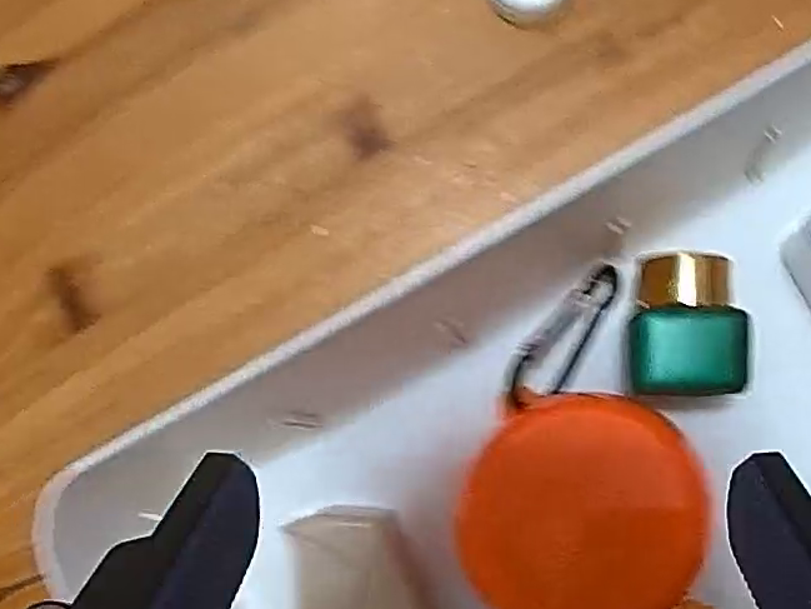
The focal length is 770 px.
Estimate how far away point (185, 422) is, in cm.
18.0
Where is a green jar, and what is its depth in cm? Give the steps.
Position in the image: (687, 334)
Endpoints: (688, 253), (688, 395)
Size in pixels = 395 - 253 = 142 px
Real size ≈ 4.2 cm
Distance from the camera = focal length × real size / size in pixels = 770 × 4.2 / 142 = 22.8 cm
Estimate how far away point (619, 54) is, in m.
0.273
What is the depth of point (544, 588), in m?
0.198
